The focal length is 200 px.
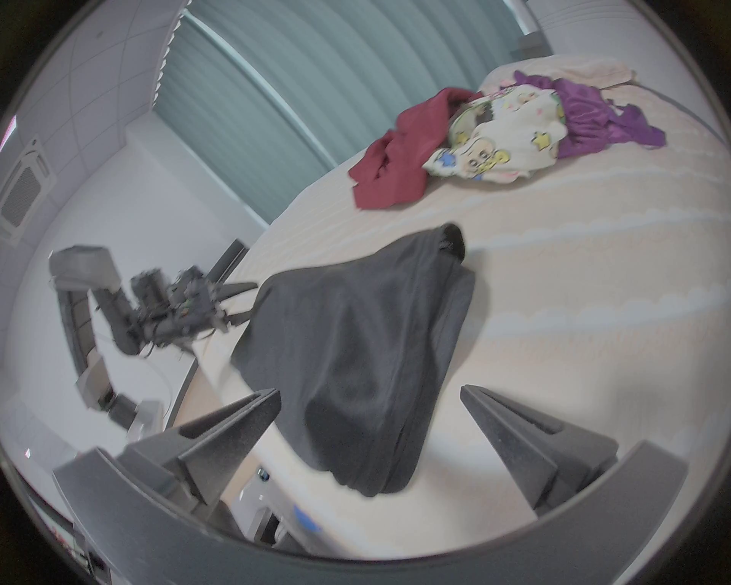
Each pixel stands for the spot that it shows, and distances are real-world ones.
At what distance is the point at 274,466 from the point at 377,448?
132 mm

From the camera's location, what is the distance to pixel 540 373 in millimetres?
78

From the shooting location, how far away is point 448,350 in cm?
11.1

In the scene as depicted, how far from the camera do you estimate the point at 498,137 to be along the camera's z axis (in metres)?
0.14

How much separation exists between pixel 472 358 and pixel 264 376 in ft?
0.68

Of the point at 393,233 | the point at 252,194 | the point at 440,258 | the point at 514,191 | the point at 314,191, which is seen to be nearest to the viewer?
the point at 440,258

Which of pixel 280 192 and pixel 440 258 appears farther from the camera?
pixel 280 192

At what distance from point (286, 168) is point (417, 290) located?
225.5cm

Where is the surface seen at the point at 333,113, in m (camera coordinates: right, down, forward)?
(-0.246, -1.403, 1.200)

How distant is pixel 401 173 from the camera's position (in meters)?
0.24

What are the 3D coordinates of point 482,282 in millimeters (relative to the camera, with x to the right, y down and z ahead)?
(87, -8, 132)

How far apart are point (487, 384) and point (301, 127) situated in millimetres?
2035

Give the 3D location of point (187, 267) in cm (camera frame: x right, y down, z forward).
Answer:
(-237.1, -33.8, 205.9)

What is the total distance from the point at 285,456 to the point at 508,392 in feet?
0.60

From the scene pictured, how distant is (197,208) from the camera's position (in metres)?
1.97

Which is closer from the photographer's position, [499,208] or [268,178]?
[499,208]

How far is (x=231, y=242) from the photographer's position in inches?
95.25

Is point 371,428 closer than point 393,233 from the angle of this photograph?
Yes

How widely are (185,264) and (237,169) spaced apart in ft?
4.62

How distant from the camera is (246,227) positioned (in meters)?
2.41

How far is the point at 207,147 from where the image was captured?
163.2 cm

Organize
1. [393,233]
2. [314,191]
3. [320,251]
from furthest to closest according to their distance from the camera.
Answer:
[314,191] → [320,251] → [393,233]

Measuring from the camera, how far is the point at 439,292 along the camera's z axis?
0.12 m
